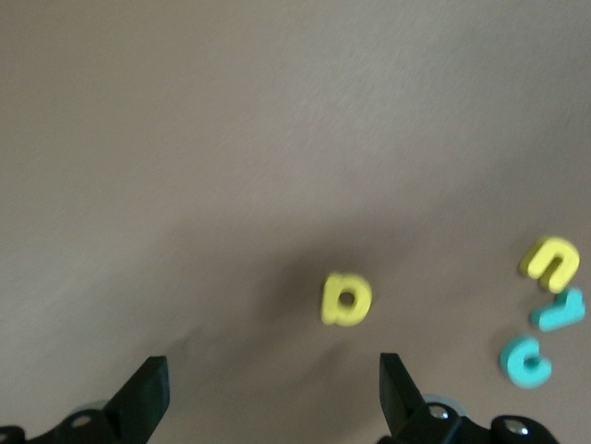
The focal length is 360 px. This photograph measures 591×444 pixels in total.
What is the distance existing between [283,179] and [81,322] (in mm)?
135

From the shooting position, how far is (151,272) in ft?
0.631

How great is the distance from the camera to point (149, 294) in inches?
7.62

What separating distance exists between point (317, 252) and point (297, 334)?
0.047 metres

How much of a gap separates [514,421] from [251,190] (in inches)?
5.65

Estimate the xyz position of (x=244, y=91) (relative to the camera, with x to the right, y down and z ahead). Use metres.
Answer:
(-0.028, -0.069, 0.183)

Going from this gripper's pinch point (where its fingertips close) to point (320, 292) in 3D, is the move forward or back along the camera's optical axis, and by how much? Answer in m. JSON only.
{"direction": "forward", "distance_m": 0.031}

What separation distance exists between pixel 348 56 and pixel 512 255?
0.452 feet

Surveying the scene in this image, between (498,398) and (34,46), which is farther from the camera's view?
(498,398)

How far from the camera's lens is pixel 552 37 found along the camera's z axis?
7.18 inches

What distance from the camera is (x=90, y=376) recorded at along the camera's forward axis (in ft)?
0.649

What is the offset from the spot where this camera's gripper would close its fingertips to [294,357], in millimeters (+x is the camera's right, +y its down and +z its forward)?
(8, 11, 34)

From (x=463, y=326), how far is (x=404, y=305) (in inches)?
1.38

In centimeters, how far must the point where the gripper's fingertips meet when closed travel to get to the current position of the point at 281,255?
5.4

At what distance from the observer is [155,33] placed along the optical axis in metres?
0.180

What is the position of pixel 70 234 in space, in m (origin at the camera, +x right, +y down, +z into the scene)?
(-0.122, 0.005, 0.189)

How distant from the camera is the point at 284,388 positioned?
0.656 feet

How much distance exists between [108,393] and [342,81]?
8.36 inches

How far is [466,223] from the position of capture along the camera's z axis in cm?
19.2

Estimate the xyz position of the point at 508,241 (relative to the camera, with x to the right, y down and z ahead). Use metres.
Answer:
(0.114, 0.009, 0.193)

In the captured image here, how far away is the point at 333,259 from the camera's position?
0.633 feet

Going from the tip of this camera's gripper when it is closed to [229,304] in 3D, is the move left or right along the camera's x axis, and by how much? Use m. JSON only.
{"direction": "left", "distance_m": 0.027}

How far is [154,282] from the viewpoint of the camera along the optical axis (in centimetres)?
19.3
